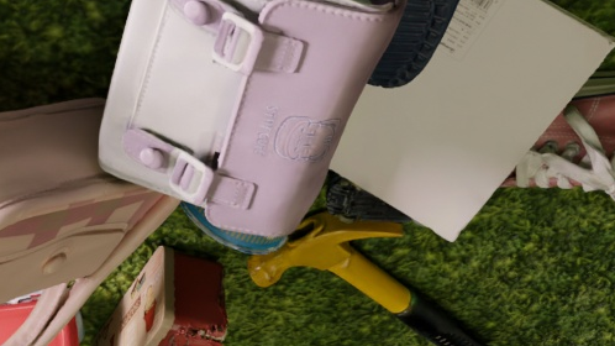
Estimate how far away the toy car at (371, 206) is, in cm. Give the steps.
Edge pixels: (329, 174), (410, 222)
Real size ≈ 7.5 cm
Size in pixels = √((410 - 329)² + (222 - 174)²) = 94 px
Focal length ≈ 1130 px
Distance from the camera = focal length · real size / size in pixels = 1130 · 7.5 / 94 = 90.2 cm
